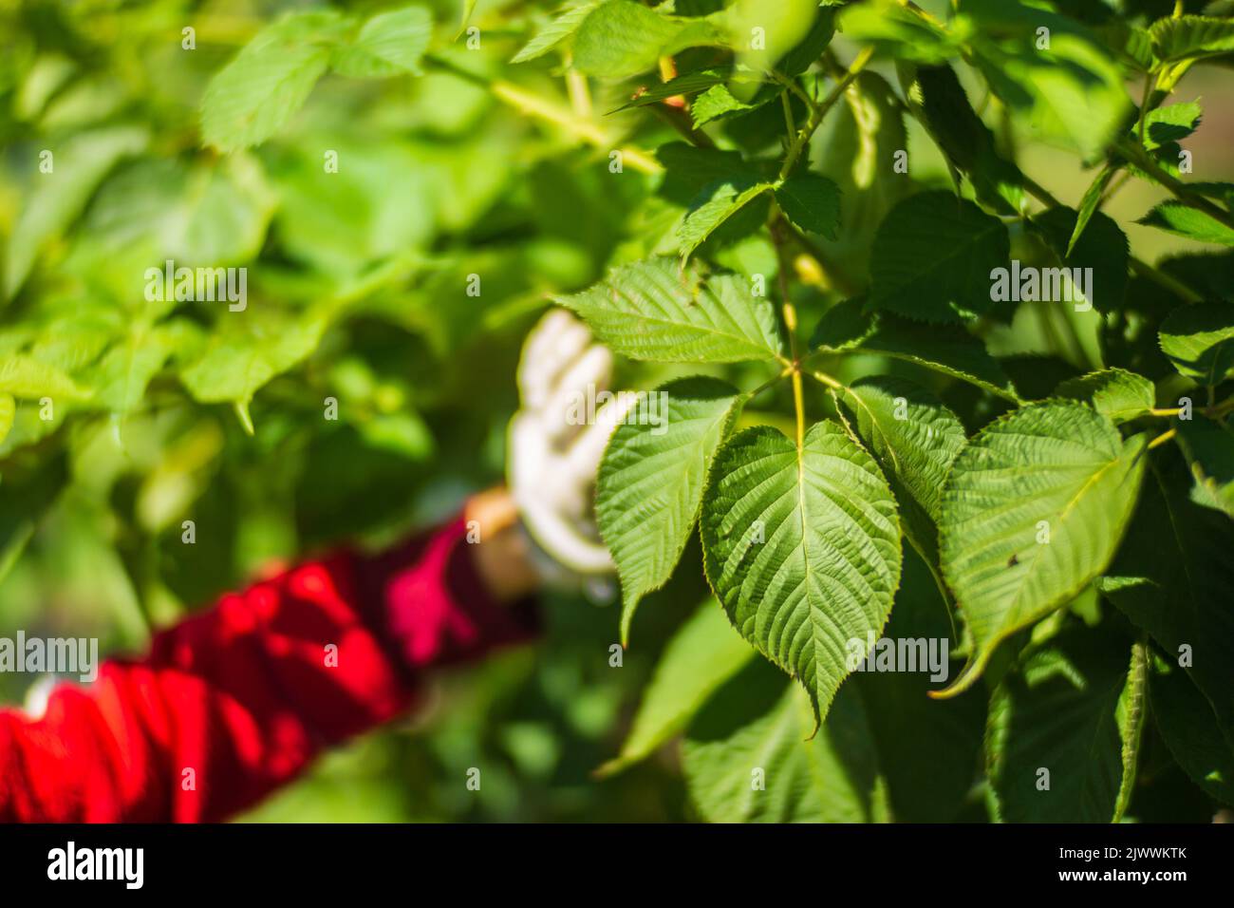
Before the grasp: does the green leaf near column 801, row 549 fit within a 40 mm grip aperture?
Nope

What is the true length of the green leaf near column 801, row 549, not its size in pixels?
109 mm

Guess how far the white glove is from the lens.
767 mm

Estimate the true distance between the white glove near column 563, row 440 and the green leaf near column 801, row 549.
272 mm

